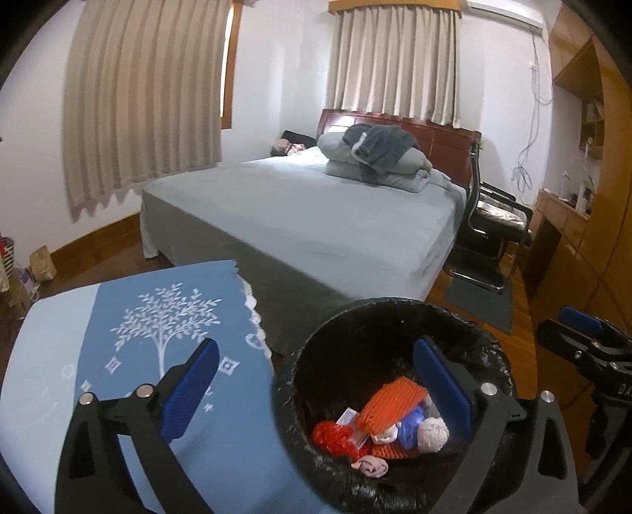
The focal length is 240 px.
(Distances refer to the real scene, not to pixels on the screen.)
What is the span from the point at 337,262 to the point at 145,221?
4.875 ft

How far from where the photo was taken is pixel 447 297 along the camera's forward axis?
1.250 m

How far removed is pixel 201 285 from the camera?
0.427m

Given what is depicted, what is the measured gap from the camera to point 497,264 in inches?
64.11

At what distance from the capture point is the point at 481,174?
1.783 metres

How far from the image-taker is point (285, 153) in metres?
2.594

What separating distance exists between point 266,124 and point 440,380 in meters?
3.058

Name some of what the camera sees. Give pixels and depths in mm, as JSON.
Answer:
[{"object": "blue cloth", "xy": [166, 312], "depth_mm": 352}]

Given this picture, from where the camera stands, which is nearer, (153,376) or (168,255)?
(153,376)

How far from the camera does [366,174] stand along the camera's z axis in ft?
4.641

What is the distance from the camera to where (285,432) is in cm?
20.9

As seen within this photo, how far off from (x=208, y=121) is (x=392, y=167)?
1.733 metres

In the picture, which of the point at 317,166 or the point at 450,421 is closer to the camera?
the point at 450,421

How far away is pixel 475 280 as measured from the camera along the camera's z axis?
4.547 feet

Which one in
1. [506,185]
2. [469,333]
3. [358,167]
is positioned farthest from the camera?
[506,185]

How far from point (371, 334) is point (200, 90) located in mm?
2389

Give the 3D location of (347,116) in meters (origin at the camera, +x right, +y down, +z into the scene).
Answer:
(0.350, -1.699, 2.281)

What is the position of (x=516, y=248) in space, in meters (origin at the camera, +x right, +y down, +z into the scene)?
(1.860, -0.199, 1.662)
